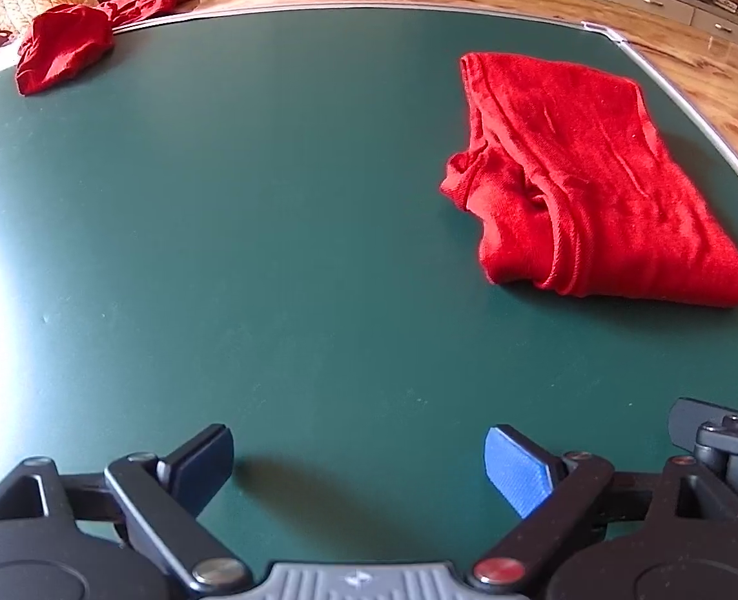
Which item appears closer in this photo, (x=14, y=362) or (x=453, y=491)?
(x=453, y=491)

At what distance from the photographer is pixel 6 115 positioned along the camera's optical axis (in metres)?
0.362

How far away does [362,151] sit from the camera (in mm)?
284

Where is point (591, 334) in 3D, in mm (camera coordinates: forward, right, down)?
(198, 99, 15)

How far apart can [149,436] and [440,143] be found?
0.768 ft

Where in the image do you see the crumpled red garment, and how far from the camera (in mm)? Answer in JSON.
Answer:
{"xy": [62, 44], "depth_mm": 409}

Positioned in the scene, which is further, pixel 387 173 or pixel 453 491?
pixel 387 173

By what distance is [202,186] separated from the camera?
26.3 centimetres

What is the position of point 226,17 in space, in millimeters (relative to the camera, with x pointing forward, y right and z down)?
(476, -165, -332)

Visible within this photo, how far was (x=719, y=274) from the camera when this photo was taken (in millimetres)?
192

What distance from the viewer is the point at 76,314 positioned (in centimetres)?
20.4

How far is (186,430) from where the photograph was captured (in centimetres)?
16.9

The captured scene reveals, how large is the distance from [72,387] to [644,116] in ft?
1.234

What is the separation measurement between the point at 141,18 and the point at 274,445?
667mm

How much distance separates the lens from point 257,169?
0.893 feet

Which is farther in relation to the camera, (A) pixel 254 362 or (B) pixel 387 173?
(B) pixel 387 173

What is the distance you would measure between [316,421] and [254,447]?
0.025 meters

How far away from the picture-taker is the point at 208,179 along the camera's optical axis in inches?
10.53
